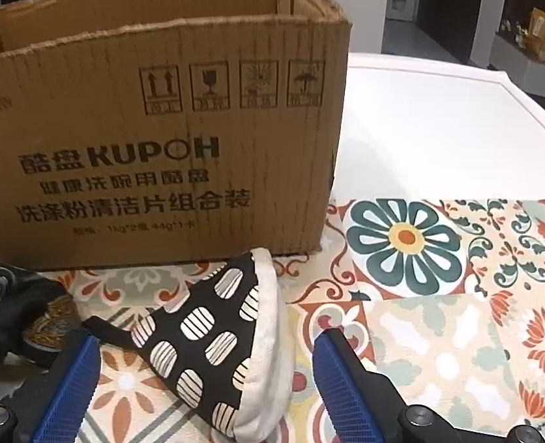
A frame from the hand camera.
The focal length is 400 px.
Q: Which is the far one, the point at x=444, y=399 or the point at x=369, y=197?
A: the point at x=369, y=197
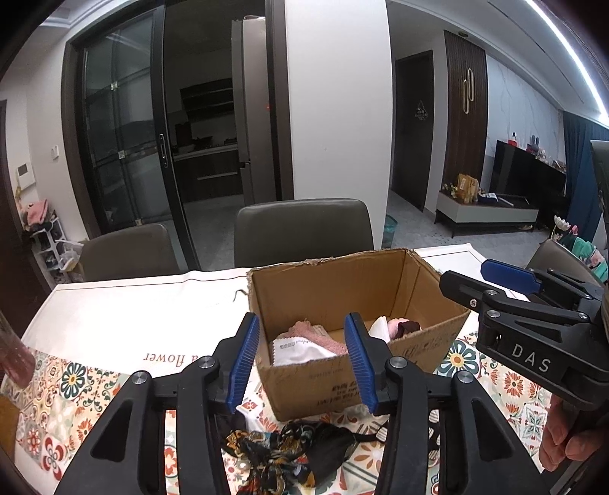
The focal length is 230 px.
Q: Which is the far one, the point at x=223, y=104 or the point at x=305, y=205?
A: the point at x=223, y=104
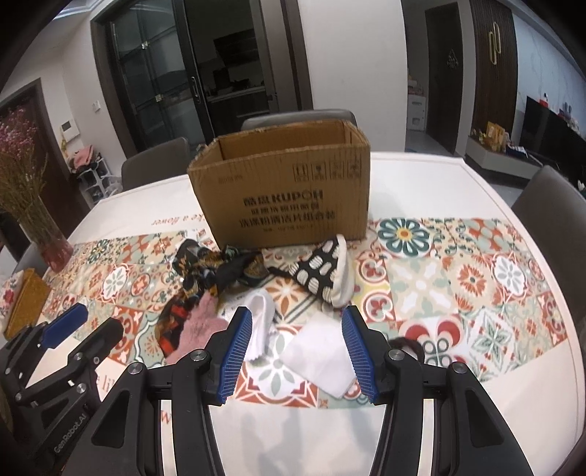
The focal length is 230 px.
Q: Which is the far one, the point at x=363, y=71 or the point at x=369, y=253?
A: the point at x=363, y=71
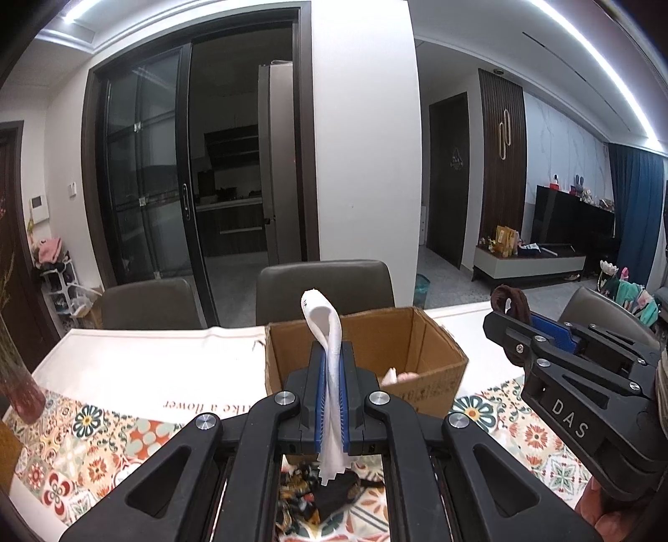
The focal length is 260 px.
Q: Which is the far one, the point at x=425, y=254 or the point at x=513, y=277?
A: the point at x=425, y=254
